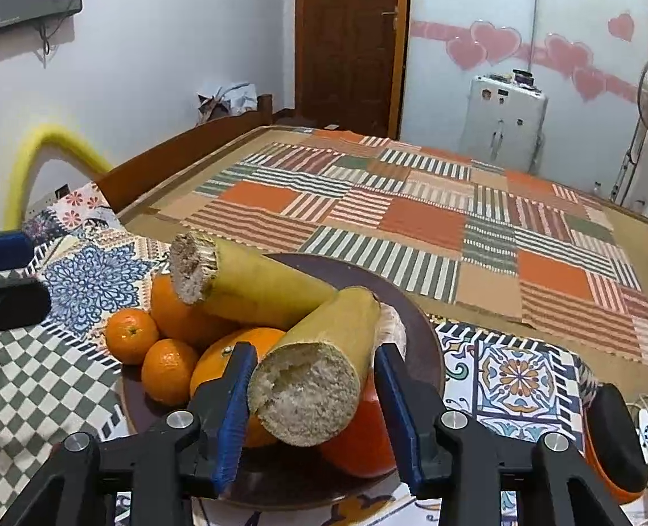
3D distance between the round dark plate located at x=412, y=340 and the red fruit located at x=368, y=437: 9.6 cm
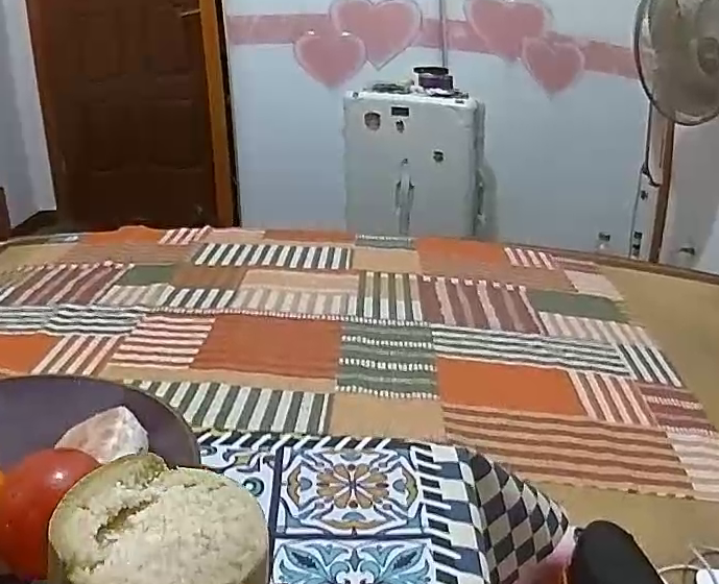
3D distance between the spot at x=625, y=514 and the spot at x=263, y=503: 44.8 cm
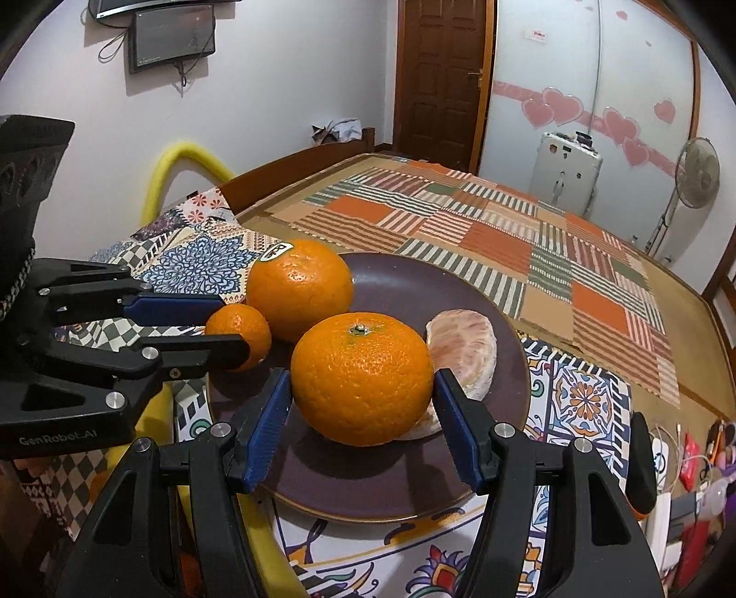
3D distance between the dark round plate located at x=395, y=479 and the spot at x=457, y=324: 10.1 cm
